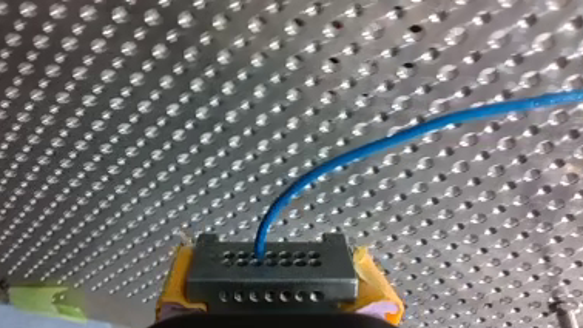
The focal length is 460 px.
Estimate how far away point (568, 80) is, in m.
0.231
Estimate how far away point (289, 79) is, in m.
0.267
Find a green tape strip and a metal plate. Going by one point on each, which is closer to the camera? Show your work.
Green tape strip: at (48, 301), depth ~ 51.6 cm
Metal plate: at (136, 114), depth ~ 31.2 cm
Compare the depths: 31.2 < 51.6
Answer: metal plate
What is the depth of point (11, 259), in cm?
48.6
